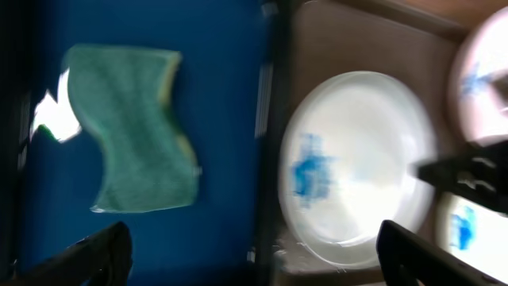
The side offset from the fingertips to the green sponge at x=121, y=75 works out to 8.7 cm left.
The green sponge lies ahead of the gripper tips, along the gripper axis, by 10.1 cm.
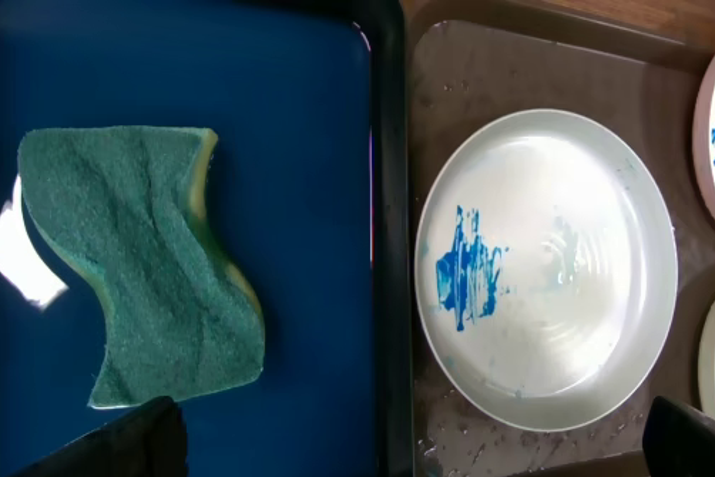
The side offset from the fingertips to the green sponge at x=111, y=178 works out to 11.8 cm left.
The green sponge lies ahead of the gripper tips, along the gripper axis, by 10.4 cm.
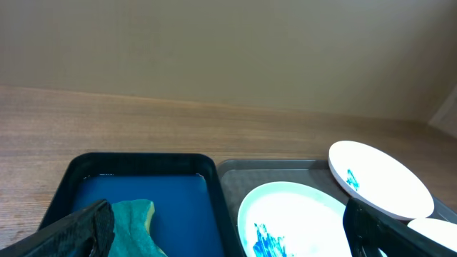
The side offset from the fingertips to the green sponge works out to 9.3 cm left.
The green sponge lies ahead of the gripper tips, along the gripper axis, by 8.3 cm.
